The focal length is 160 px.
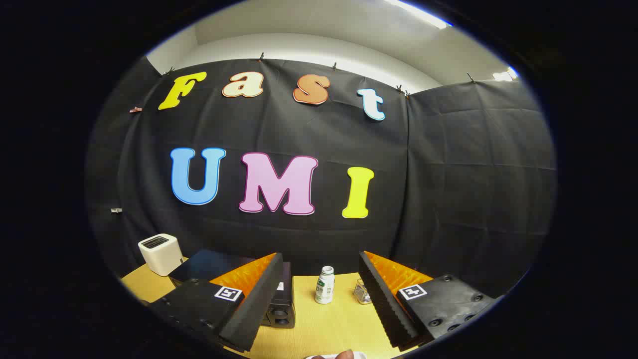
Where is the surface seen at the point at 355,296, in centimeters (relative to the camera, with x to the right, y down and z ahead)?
(12.1, 47.5, 46.9)

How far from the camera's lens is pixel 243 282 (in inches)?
3.14

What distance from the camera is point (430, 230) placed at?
2.502 feet

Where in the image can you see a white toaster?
(159, 253)

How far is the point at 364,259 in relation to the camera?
0.122 m

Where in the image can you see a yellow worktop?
[324,324]

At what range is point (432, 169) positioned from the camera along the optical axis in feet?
2.683

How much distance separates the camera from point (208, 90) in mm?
609

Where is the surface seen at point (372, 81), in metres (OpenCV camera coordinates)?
(0.361, -0.884, 0.921)

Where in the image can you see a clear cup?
(363, 292)

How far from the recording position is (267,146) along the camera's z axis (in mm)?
729

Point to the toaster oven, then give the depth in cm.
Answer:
(249, 289), 7.4 cm

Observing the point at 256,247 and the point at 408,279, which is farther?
the point at 256,247

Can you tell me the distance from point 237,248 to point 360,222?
26.17 inches

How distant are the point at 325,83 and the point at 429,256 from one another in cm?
134.9

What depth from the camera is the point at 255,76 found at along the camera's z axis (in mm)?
692

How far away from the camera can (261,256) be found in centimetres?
70.7

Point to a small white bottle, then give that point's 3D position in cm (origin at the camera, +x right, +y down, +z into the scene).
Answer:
(325, 285), at (0.6, 35.0, 41.4)

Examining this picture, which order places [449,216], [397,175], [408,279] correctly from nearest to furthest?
[408,279], [449,216], [397,175]

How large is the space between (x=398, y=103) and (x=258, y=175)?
3.632 feet

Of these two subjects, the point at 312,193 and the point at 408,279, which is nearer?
the point at 408,279

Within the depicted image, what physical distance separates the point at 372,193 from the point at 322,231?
35.8 centimetres
